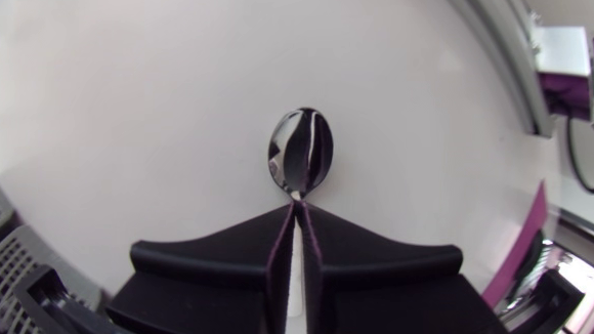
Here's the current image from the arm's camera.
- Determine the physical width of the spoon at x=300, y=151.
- 2.8 cm
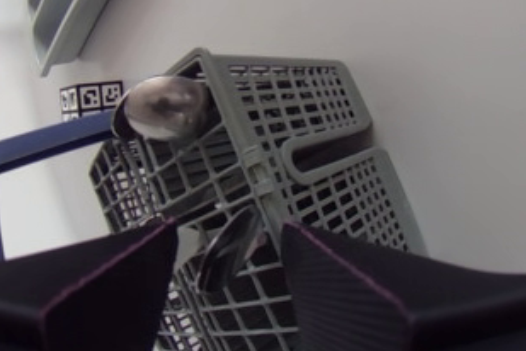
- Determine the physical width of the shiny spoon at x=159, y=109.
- 3.6 cm
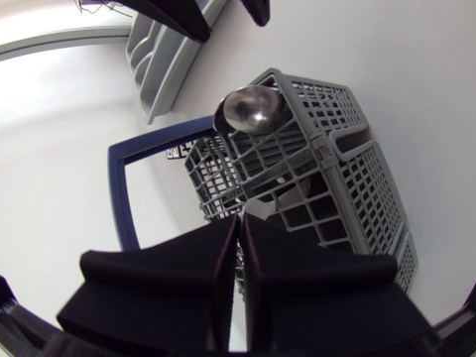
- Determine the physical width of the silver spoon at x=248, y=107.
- 3.6 cm
